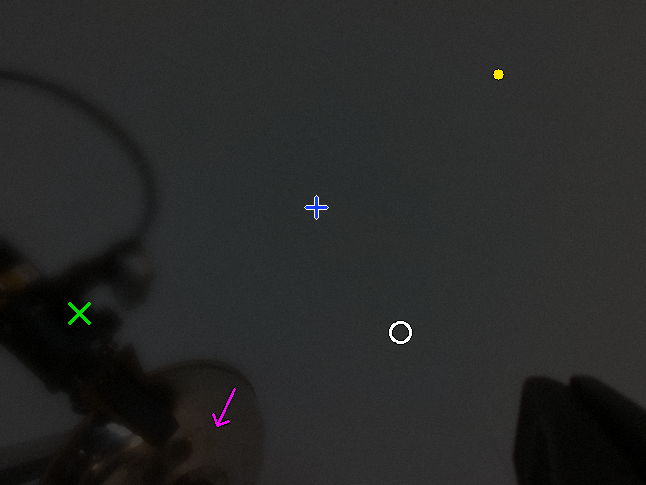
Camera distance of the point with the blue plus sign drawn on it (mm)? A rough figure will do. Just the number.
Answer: 672
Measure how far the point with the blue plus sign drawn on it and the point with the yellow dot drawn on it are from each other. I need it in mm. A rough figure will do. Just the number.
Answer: 229
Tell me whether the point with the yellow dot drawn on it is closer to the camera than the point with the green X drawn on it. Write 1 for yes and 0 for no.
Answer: 0
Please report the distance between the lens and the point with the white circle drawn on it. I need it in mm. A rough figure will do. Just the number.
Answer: 646
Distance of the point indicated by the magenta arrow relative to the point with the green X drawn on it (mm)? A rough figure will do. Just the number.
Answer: 133
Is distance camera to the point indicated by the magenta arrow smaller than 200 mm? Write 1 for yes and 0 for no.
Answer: 0
